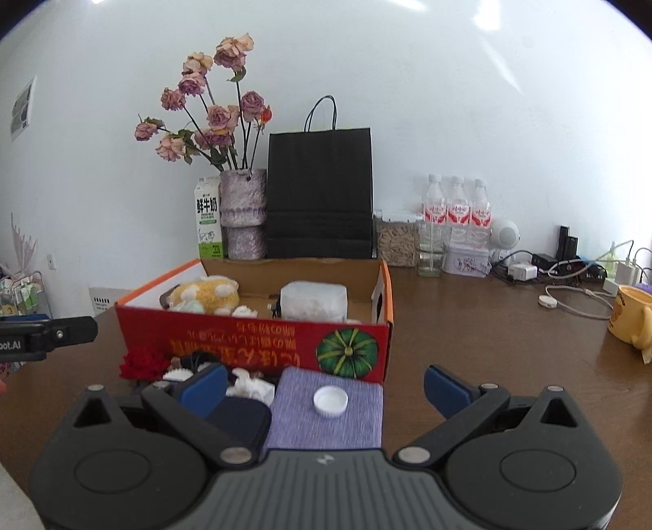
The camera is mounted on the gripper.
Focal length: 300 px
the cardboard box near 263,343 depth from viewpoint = 286 mm
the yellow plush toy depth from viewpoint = 406 mm
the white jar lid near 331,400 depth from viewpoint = 254 mm
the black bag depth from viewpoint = 669 mm
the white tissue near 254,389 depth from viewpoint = 248 mm
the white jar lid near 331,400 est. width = 29 mm
